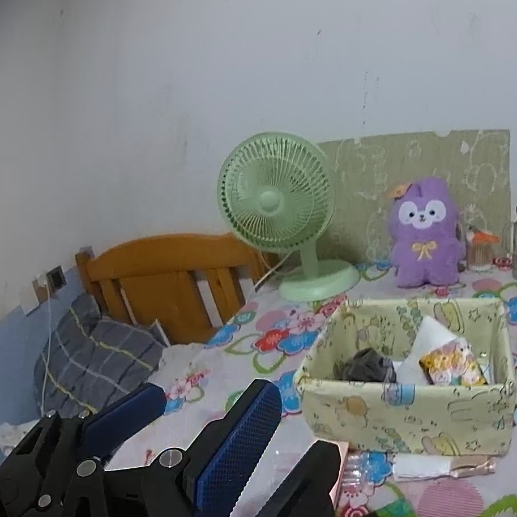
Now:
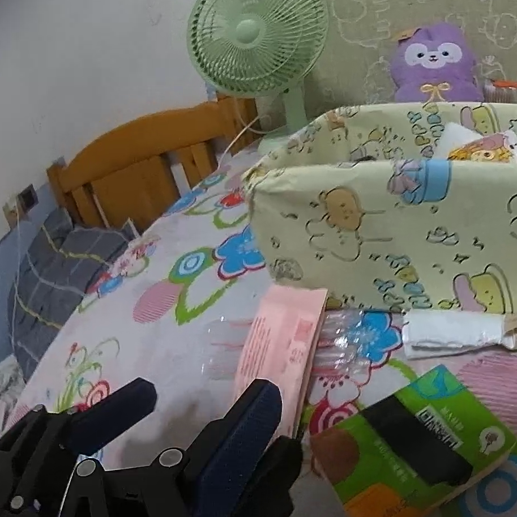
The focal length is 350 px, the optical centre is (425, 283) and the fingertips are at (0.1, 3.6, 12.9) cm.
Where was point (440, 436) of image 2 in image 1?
out of view
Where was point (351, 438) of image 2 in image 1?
out of view
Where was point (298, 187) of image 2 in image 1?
[331, 393]
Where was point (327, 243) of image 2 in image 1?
[347, 419]
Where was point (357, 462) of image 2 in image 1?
out of view
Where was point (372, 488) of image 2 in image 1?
out of view
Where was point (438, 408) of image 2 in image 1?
out of view
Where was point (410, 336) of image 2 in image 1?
[396, 471]
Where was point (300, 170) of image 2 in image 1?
[331, 383]
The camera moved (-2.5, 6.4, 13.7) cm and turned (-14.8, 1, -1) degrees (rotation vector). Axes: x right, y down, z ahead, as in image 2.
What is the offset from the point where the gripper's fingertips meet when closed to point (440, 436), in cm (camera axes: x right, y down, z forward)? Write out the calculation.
In image 1: out of view, so can't triangulate
Depth ≈ 12.5 cm
Right of the camera ≈ 0.6 cm
Down from the camera ≈ 5.9 cm
From the fingertips = (right, down, depth) - fingertips = (0.6, 5.9, 12.5) - (0.1, 3.6, 12.9) = (0.5, 2.3, -0.4) cm
Would closing now pinch that exact spot? no
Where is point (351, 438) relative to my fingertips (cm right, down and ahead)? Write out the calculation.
In image 1: out of view, so can't triangulate
Depth ≈ 12.8 cm
Right of the camera ≈ -2.9 cm
Down from the camera ≈ 6.2 cm
From the fingertips = (right, down, depth) - fingertips = (-2.9, 6.2, 12.8) - (0.1, 3.6, 12.9) = (-3.0, 2.6, -0.1) cm
Would closing now pinch that exact spot? no
